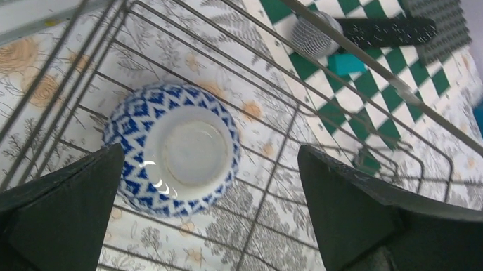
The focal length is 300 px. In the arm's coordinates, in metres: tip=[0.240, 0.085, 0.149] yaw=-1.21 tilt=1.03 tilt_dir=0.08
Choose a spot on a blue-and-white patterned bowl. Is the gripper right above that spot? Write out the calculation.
Blue-and-white patterned bowl: pixel (172, 124)
Spot straight below the gripper: (172, 149)
Error right in the image ≈ 0.002 m
Error up in the image ≈ 0.016 m
Image right, in the arm's axes = (cos(yaw), sin(yaw)) = (cos(-1.21), sin(-1.21)) = (0.353, -0.936)
Image up, in the arm's axes = (-sin(yaw), cos(yaw)) = (0.936, 0.353)
Move = error right × image right + error up × image up = 0.002 × (0.353, -0.936) + 0.016 × (0.936, 0.353) = (0.016, 0.004) m
Target = tip + move = (0.240, 0.085) + (0.016, 0.004) = (0.256, 0.089) m
Distance to move = √(0.016² + 0.004²) = 0.016 m
Lined up (within 0.02 m)? 0.016 < 0.02, so yes
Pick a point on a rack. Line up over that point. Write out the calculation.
Rack: pixel (124, 13)
Spot straight below the gripper: (172, 149)
Error right in the image ≈ -0.022 m
Error up in the image ≈ 0.122 m
Image right, in the arm's axes = (cos(yaw), sin(yaw)) = (cos(-1.21), sin(-1.21)) = (0.353, -0.936)
Image up, in the arm's axes = (-sin(yaw), cos(yaw)) = (0.936, 0.353)
Move = error right × image right + error up × image up = -0.022 × (0.353, -0.936) + 0.122 × (0.936, 0.353) = (0.106, 0.064) m
Target = tip + move = (0.240, 0.085) + (0.106, 0.064) = (0.346, 0.149) m
Distance to move = √(0.106² + 0.064²) = 0.124 m
Lined up already (within 0.02 m)? 0.124 ≥ 0.02, so no
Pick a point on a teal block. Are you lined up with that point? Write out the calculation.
Teal block: pixel (346, 64)
Spot straight below the gripper: (172, 149)
Error right in the image ≈ 0.236 m
Error up in the image ≈ 0.099 m
Image right, in the arm's axes = (cos(yaw), sin(yaw)) = (cos(-1.21), sin(-1.21)) = (0.353, -0.936)
Image up, in the arm's axes = (-sin(yaw), cos(yaw)) = (0.936, 0.353)
Move = error right × image right + error up × image up = 0.236 × (0.353, -0.936) + 0.099 × (0.936, 0.353) = (0.176, -0.186) m
Target = tip + move = (0.240, 0.085) + (0.176, -0.186) = (0.416, -0.101) m
Distance to move = √(0.176² + (-0.186)²) = 0.256 m
Lined up (within 0.02 m)? 0.256 ≥ 0.02, so no
